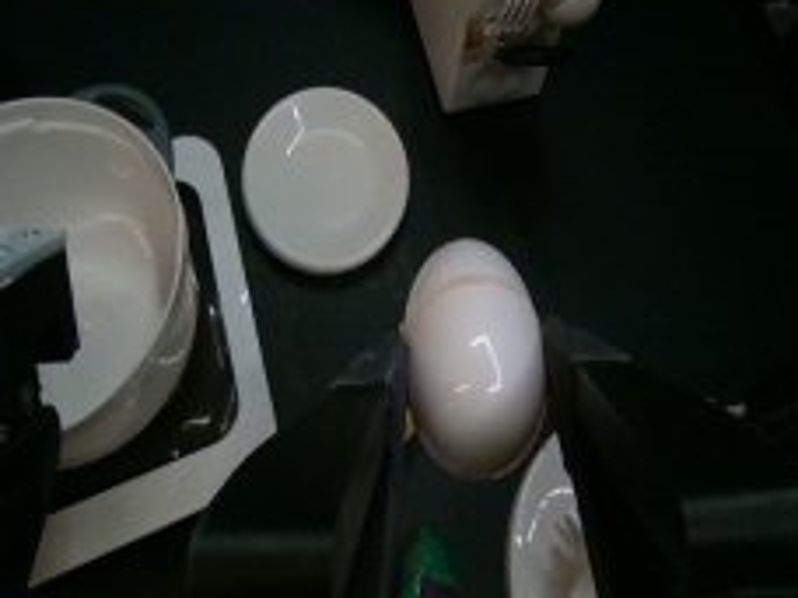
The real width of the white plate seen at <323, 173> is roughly 4.0 in.
